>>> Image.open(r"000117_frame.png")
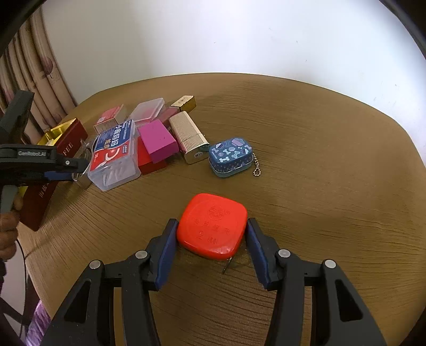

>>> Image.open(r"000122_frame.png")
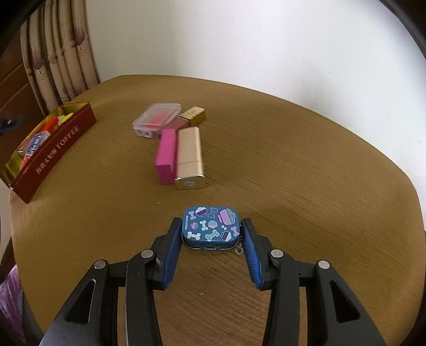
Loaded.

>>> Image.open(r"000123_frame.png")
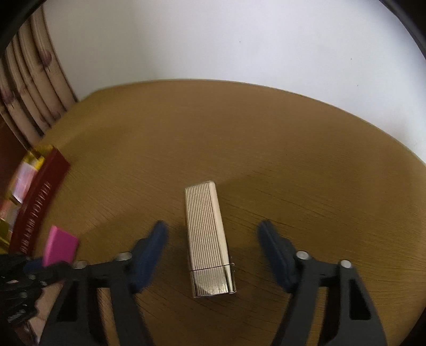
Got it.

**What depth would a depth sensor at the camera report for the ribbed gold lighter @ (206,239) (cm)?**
10.7

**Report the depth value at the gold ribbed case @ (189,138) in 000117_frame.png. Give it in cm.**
16.4

